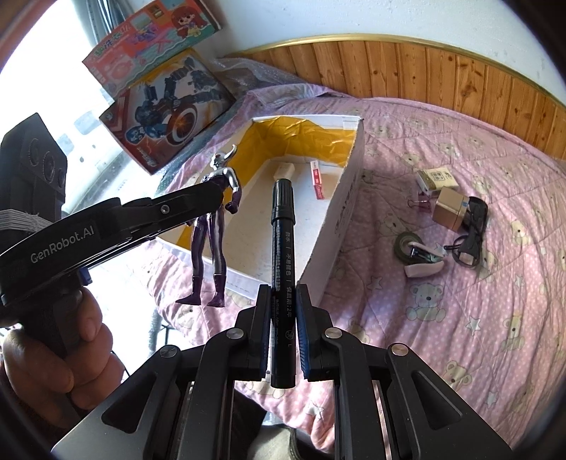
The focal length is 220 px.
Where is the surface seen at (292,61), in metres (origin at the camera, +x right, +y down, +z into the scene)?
(0.042, -0.622, 0.602)

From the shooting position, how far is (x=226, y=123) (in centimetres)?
66.8

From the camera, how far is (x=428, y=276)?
0.832ft

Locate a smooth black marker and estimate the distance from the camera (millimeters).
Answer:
(282,262), 125 millimeters

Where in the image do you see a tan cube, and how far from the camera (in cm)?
(449, 210), 25.3 cm

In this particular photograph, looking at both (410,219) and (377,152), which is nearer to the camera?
(410,219)

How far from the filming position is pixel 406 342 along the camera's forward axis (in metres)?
0.22

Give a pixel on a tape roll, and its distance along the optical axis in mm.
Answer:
(404, 247), 282 mm

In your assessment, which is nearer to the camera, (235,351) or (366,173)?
(235,351)

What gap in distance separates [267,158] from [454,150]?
0.45 m

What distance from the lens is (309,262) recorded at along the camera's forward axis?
0.19 metres

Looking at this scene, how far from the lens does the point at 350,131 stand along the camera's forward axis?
33.7cm

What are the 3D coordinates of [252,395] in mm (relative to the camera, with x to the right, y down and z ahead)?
(-37, 214, 232)

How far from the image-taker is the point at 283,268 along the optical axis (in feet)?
0.40

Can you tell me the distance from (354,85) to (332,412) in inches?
32.32

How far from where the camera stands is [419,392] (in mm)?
47

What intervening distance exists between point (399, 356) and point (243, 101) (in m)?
0.85

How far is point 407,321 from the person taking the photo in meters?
0.23

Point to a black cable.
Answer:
(474, 226)

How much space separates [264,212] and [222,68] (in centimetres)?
66.5

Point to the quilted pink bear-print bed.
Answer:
(460, 318)
